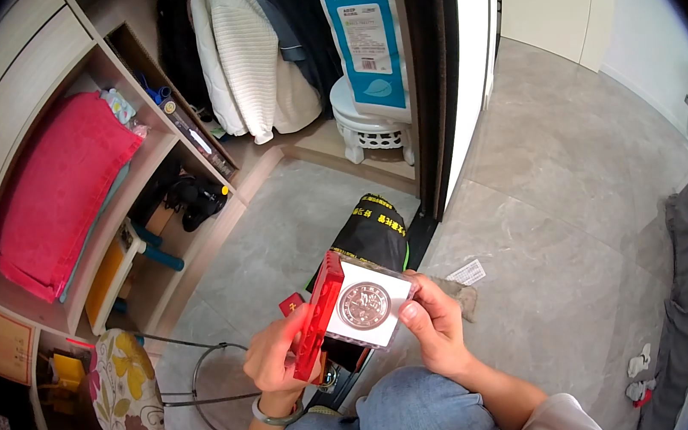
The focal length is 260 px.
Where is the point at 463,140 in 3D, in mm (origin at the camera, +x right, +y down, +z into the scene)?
(433, -279, 865)

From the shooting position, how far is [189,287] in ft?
2.74

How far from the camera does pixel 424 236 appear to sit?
29.70 inches

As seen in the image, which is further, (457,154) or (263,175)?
(263,175)

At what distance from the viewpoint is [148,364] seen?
1.018ft

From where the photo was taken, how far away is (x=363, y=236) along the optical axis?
669 mm

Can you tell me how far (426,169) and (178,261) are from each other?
0.85 meters

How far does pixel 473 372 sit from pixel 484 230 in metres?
0.58

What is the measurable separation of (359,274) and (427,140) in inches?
15.47

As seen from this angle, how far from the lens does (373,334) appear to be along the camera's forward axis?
0.22 meters

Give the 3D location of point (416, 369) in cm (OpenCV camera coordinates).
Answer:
(8.3, 17.4, 25.3)

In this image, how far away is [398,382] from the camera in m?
0.24

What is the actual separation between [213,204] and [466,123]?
38.81 inches

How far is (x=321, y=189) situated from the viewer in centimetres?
94.5

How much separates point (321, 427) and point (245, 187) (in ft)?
2.87

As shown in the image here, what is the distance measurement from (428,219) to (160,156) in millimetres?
812

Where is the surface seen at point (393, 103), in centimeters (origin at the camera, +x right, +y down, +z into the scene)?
(11.3, -25.5, 55.3)

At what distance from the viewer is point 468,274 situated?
2.172 ft

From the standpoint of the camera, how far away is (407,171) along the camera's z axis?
2.452 ft

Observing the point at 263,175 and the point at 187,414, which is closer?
the point at 187,414
